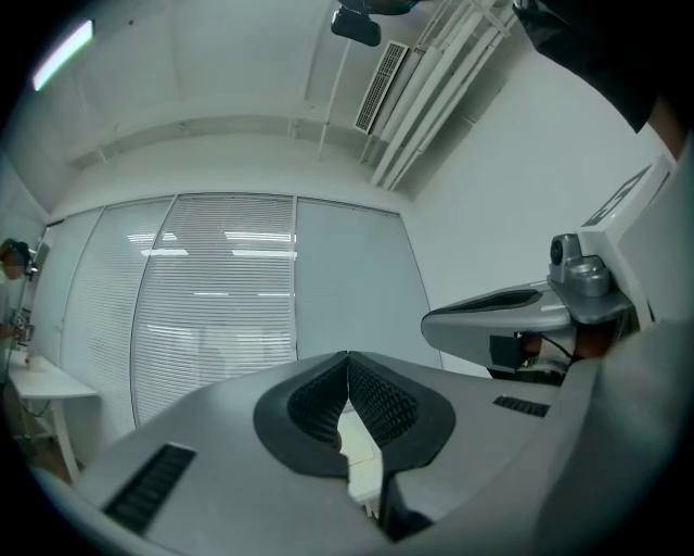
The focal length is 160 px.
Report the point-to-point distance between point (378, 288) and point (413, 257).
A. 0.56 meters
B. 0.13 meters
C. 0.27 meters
A

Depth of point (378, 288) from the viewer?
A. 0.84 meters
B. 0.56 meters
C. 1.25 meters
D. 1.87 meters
C

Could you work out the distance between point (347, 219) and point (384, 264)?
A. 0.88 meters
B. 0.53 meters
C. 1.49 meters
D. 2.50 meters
B

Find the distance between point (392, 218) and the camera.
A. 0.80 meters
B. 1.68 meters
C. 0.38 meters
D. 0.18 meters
B

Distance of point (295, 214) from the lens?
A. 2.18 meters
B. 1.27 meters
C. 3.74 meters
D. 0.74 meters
B

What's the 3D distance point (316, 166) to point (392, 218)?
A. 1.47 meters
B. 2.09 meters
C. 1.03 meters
C

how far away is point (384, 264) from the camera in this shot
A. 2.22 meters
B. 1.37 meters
B

